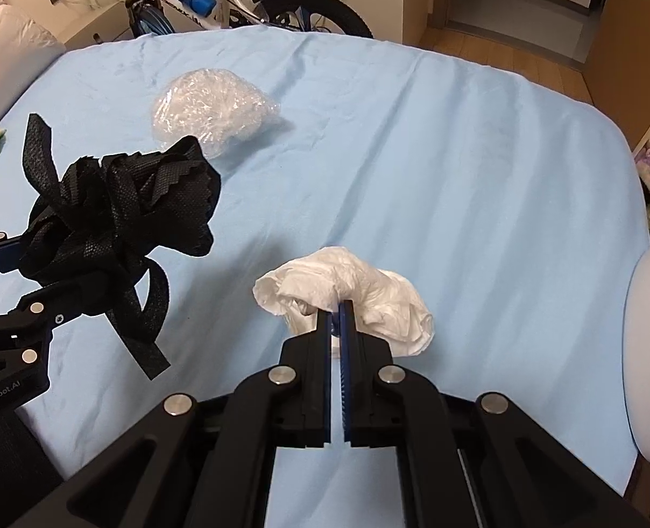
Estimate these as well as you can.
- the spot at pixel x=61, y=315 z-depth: 11.6 cm
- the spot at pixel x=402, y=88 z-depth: 33.4 cm
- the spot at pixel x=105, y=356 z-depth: 24.2 cm
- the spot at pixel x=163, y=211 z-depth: 14.4 cm
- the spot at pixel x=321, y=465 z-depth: 19.7 cm
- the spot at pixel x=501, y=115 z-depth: 30.3 cm
